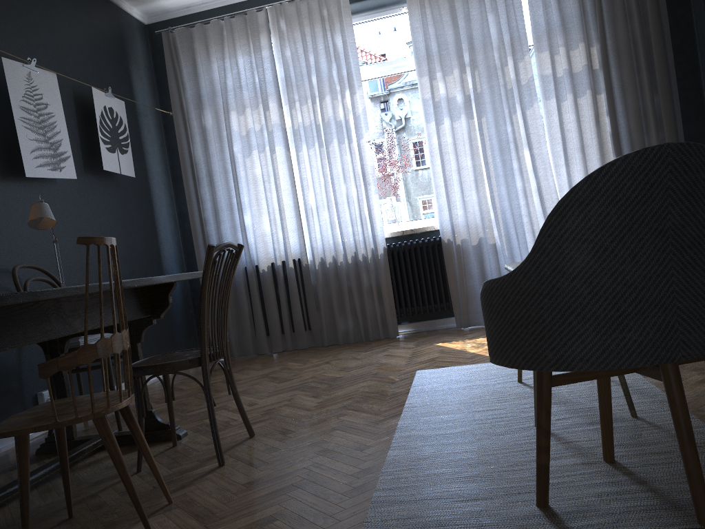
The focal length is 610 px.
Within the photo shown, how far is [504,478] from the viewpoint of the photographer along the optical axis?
1.71 m

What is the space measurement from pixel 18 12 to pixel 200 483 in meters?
3.15

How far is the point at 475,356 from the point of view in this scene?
3569 millimetres

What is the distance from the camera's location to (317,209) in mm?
4887

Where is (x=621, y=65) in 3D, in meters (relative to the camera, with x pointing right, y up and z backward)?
(1.96, 1.53, -4.46)

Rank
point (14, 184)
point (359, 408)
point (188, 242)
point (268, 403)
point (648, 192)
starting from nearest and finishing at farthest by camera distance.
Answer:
point (648, 192)
point (359, 408)
point (268, 403)
point (14, 184)
point (188, 242)

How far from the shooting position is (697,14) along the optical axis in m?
4.46

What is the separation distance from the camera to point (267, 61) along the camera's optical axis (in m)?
4.96

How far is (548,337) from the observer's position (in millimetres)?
1373

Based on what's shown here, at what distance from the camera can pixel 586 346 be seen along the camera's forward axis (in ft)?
4.35

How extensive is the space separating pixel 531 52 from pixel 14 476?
4563mm

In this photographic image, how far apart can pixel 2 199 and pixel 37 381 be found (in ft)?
3.31

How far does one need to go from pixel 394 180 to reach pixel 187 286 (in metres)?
2.01

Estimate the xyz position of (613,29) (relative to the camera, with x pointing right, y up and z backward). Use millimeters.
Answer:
(1911, 1791, -4465)

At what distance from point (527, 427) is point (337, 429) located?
0.77 meters

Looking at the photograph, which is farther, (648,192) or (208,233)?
(208,233)

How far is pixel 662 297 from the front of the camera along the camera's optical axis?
1.28 m

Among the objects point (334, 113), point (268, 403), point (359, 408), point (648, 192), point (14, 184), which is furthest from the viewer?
point (334, 113)

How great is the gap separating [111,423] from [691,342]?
2891 mm

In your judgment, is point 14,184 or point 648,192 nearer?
point 648,192

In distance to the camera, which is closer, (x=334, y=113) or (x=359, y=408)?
(x=359, y=408)

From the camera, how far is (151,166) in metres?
5.01

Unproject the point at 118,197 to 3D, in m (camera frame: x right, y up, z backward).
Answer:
(-1.70, 0.56, -4.45)
